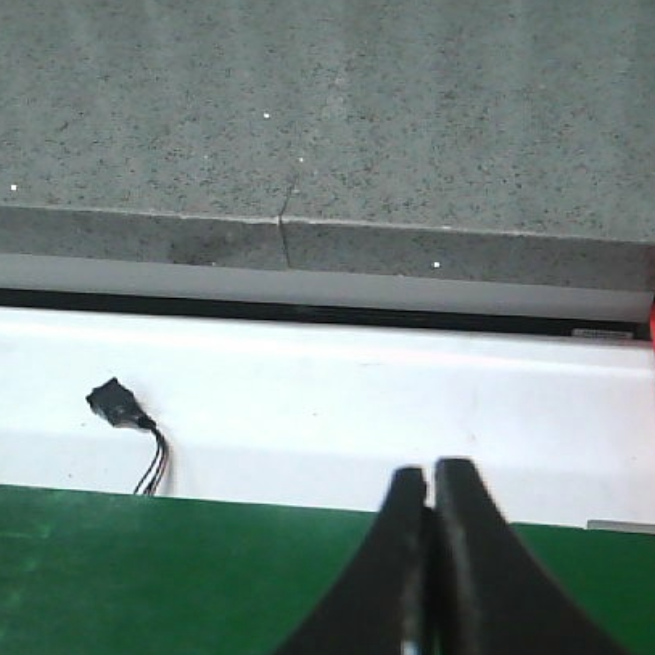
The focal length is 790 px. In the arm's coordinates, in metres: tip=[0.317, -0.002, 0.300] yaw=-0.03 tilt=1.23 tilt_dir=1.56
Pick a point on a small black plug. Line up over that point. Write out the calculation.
Small black plug: pixel (111, 399)
Where the gripper would land: below the image
Error right in the image ≈ -0.204 m
Error up in the image ≈ 0.262 m
Image right, in the arm's axes = (cos(yaw), sin(yaw)) = (cos(-0.03), sin(-0.03)) = (1.000, -0.030)
Image up, in the arm's axes = (-sin(yaw), cos(yaw)) = (0.030, 1.000)
Move = error right × image right + error up × image up = -0.204 × (1.000, -0.030) + 0.262 × (0.030, 1.000) = (-0.196, 0.268) m
New position = tip + move = (0.317, -0.002) + (-0.196, 0.268) = (0.121, 0.266) m
Length of the move = √((-0.196)² + 0.268²) = 0.332 m
Lined up before moving (within 0.02 m)? 0.332 ≥ 0.02, so no
